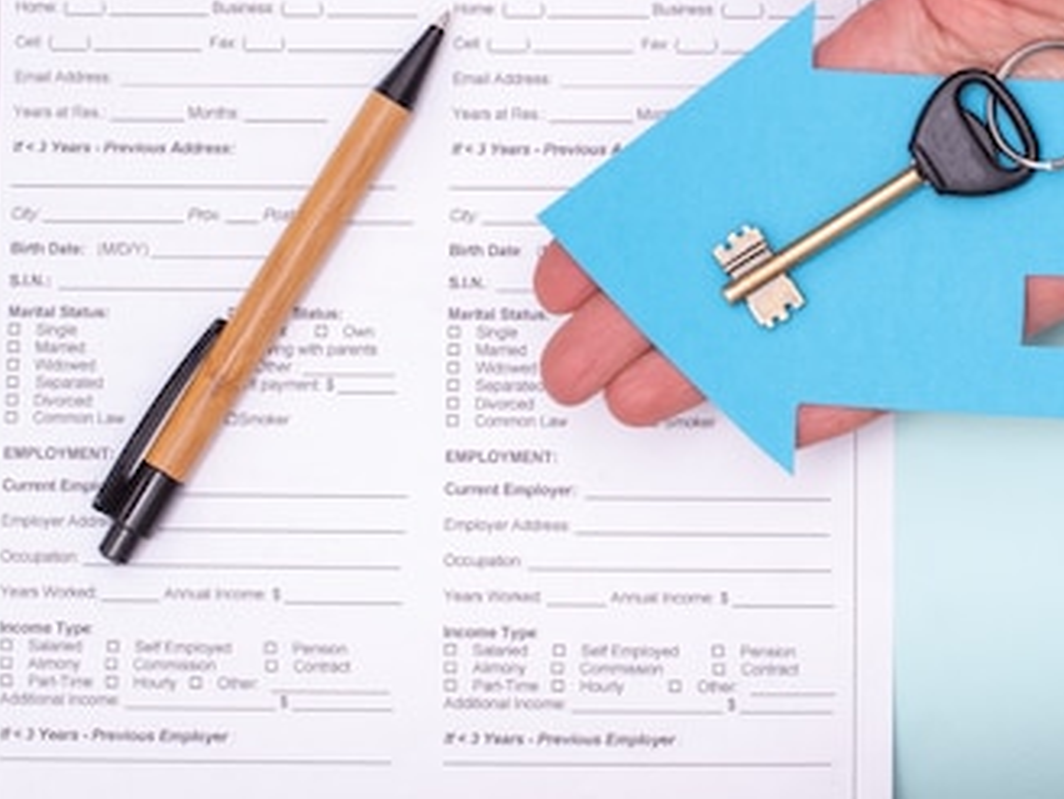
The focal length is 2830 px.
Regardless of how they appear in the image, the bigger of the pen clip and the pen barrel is the pen barrel.
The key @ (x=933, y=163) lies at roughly 611 mm from the camera.
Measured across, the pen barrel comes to 11 mm.
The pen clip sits 637 mm from the camera.
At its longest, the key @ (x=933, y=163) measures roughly 76 mm.
